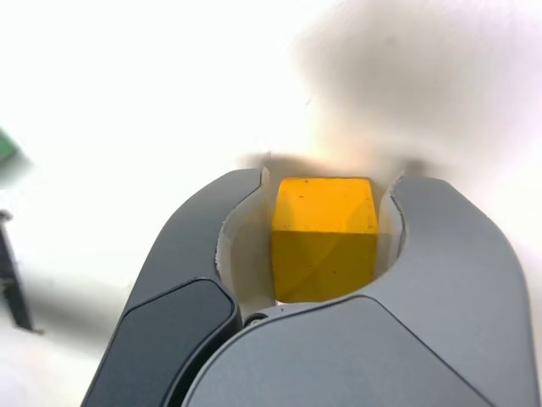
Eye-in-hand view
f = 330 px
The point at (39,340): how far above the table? 0.0 cm
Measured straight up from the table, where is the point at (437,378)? 11.0 cm
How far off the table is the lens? 14.1 cm
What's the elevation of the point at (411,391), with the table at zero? 11.2 cm
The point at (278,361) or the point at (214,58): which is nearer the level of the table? the point at (214,58)
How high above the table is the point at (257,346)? 10.8 cm
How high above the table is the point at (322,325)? 10.3 cm
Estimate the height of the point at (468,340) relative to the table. 10.3 cm
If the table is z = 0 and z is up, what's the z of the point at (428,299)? 9.5 cm
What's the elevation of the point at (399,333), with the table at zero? 10.3 cm
